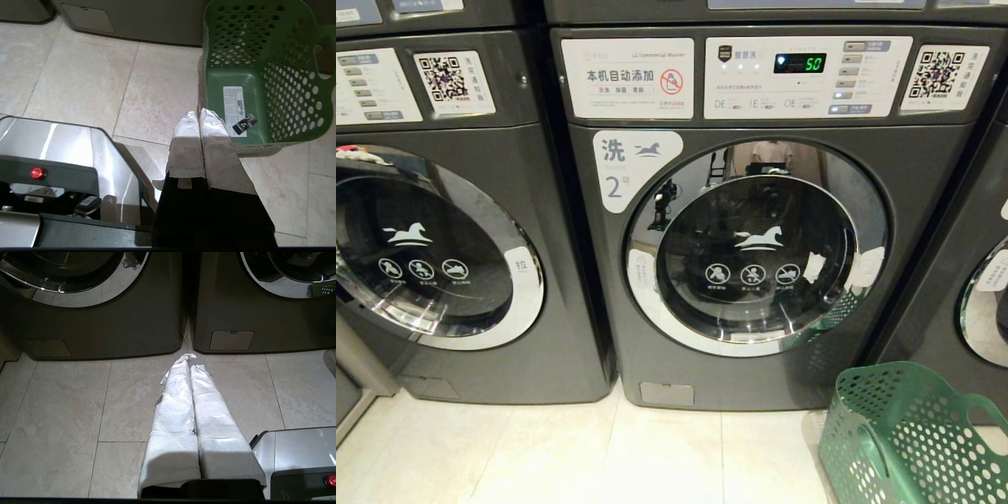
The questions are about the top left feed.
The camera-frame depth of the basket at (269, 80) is 75.5 cm.
